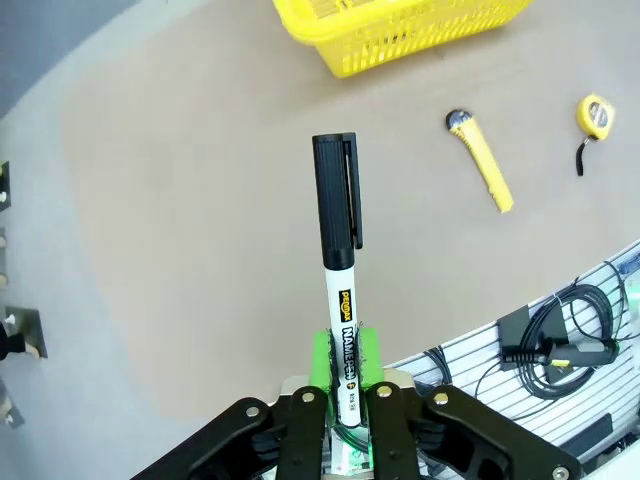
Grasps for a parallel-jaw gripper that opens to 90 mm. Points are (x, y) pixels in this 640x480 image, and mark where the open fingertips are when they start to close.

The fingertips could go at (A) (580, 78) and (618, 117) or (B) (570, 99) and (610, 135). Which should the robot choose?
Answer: B

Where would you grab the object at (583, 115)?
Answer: [[580, 92], [603, 145]]

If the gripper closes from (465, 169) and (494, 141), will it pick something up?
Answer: Yes

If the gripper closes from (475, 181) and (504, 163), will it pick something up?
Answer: Yes

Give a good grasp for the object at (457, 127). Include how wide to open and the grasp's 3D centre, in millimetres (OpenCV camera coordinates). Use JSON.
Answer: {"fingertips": [[468, 167], [495, 149]], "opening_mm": 47, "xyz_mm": [212, -109, 425]}

